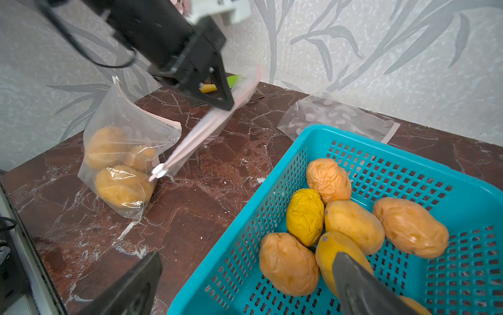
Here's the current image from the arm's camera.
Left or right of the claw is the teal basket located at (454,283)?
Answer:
right
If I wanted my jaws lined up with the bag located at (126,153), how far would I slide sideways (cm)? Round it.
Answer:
22 centimeters to the left
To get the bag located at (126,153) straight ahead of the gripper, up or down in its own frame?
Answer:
down
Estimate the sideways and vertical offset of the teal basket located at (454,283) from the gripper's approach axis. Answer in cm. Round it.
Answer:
25 centimeters to the right, then 13 centimeters down
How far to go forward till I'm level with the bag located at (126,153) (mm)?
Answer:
231 millimeters
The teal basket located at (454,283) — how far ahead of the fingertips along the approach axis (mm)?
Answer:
69 millimeters
